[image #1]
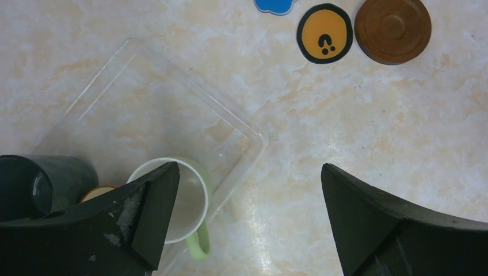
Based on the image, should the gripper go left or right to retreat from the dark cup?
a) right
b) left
a
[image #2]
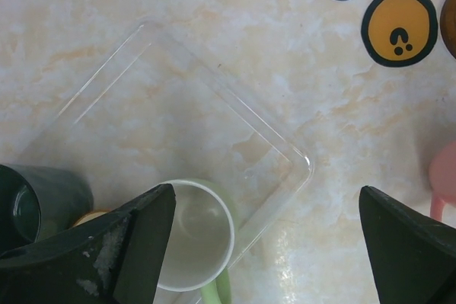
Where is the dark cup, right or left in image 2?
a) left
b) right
a
